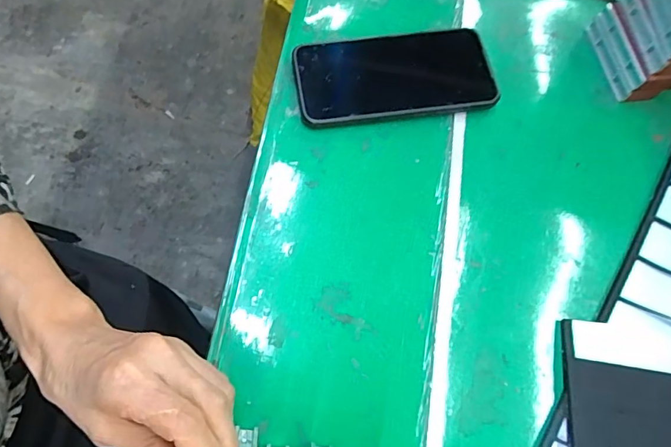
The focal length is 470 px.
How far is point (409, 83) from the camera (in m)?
0.38
